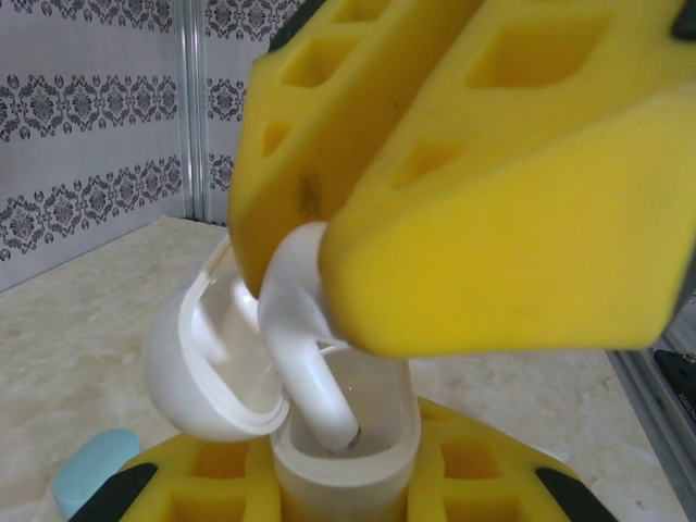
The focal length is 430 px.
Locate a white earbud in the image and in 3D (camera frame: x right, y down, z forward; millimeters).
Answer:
(310, 364), at (-4, 13, 55)

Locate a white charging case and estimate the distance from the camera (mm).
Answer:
(375, 435), 60 mm

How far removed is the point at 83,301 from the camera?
19.67 inches

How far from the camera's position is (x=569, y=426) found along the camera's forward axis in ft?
1.27

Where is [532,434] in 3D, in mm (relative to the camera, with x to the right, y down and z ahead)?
(170, 150, 376)

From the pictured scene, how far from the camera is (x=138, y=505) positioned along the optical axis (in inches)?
2.13

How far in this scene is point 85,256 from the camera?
1.986 ft

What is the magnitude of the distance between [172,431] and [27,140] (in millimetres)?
400

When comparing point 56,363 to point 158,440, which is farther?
point 56,363

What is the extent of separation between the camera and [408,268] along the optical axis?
0.129 ft

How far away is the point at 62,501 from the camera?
0.26 metres

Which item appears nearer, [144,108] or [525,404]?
[525,404]

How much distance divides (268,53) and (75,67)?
2.023 ft

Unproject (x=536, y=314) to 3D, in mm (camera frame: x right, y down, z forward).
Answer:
(20, 5, 43)

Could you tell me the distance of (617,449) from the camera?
367 millimetres

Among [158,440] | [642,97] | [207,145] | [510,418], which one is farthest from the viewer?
[207,145]

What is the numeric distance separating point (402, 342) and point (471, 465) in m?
0.04

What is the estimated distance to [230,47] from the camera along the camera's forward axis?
715 millimetres

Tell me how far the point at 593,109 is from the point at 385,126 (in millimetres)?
27
